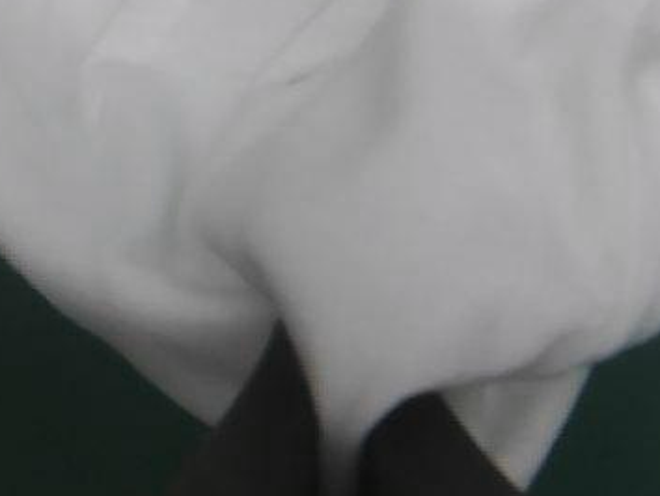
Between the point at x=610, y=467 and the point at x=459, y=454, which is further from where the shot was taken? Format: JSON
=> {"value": "point at x=610, y=467"}
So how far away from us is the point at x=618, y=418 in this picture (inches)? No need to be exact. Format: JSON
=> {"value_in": 9}
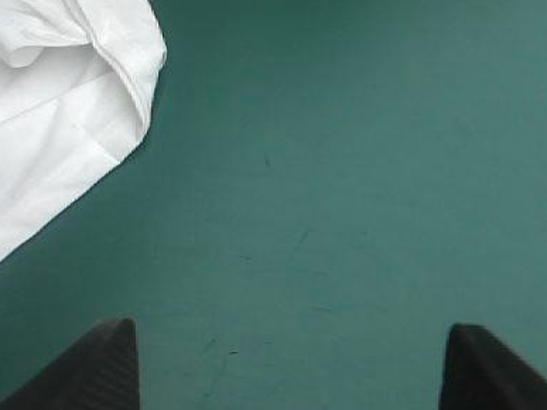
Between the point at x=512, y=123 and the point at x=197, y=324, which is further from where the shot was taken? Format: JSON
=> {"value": "point at x=512, y=123"}
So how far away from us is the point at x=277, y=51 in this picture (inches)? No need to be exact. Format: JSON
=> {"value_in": 19}
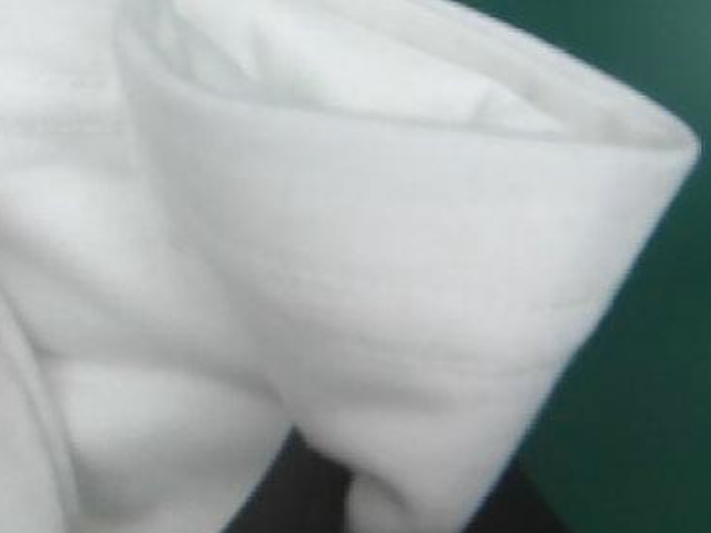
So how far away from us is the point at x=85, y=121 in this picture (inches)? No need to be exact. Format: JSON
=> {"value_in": 5}
